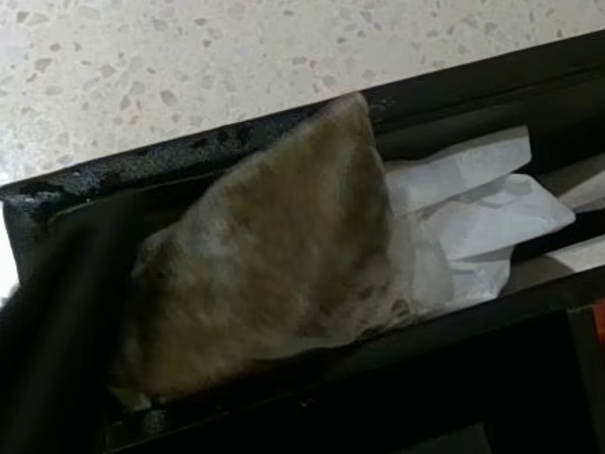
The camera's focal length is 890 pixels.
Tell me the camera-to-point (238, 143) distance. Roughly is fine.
0.13 metres.
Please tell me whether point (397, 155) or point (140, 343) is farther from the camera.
Point (397, 155).
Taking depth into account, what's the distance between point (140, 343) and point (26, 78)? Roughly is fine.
0.13 metres.
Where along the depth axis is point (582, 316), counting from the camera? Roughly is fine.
0.14 metres.
